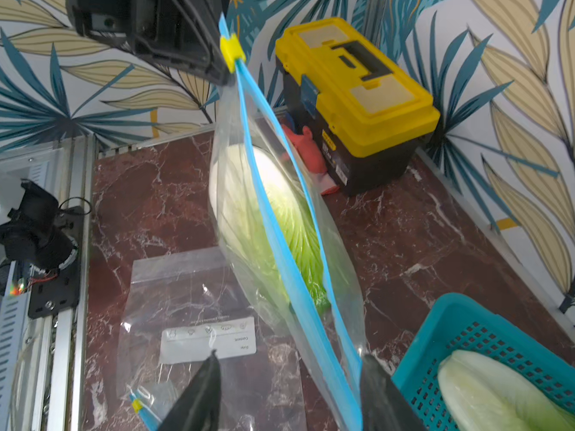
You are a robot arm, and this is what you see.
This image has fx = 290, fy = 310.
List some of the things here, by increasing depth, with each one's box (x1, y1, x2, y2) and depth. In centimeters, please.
yellow and black toolbox: [276, 18, 440, 196]; 46.2 cm
red plastic object: [282, 125, 327, 174]; 61.4 cm

